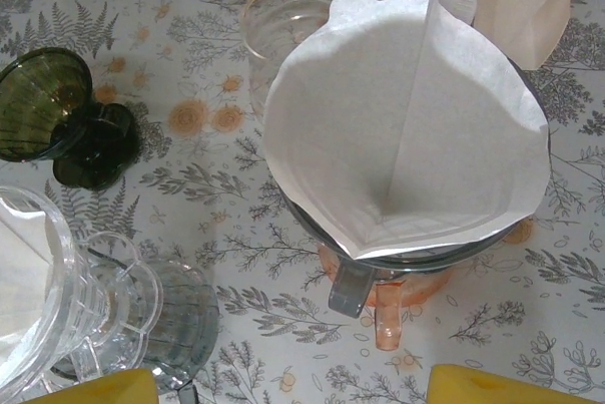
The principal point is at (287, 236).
From the gripper camera's point of view, where exactly is the white filter? Please answer with x, y, z in centimeters using the axes x right, y down, z forward.

5.6, -5.2, 18.6

where is the lined dripper relative to the camera? answer as x, y, z in centimeters, using x right, y down, z forward.

-8.7, 2.0, 15.9

